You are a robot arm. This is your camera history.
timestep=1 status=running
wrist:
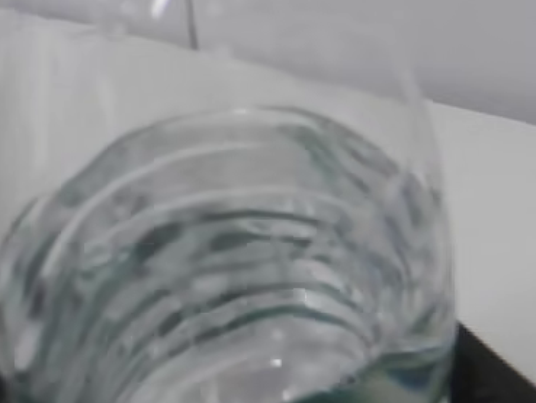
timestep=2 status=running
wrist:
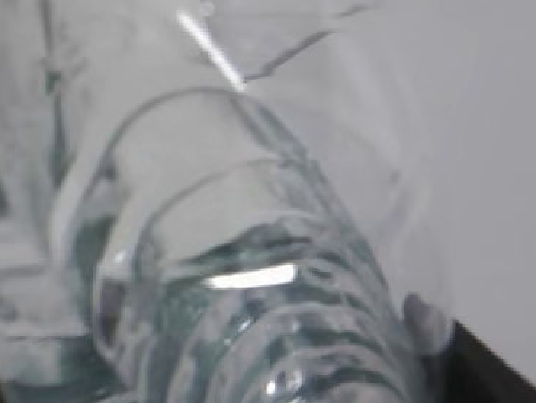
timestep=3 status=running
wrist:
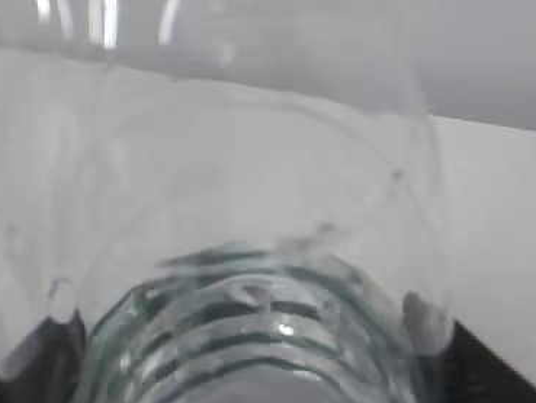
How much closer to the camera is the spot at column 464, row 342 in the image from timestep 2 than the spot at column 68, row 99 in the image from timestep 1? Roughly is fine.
301 millimeters

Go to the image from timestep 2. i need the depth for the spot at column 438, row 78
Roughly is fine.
382 millimeters

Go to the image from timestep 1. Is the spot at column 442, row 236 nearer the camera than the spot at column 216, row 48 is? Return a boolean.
true

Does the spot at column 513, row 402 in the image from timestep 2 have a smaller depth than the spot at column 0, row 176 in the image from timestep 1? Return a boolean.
true

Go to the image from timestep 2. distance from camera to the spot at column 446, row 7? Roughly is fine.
389 millimeters

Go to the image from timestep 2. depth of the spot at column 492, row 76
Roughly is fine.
366 millimeters

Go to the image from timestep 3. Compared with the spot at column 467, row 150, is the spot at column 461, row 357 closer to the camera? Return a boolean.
true

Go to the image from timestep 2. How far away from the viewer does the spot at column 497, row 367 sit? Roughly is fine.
96 millimeters

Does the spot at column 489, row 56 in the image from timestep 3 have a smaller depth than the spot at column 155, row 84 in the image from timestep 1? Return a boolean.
true

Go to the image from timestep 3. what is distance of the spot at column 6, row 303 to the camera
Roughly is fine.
260 millimeters

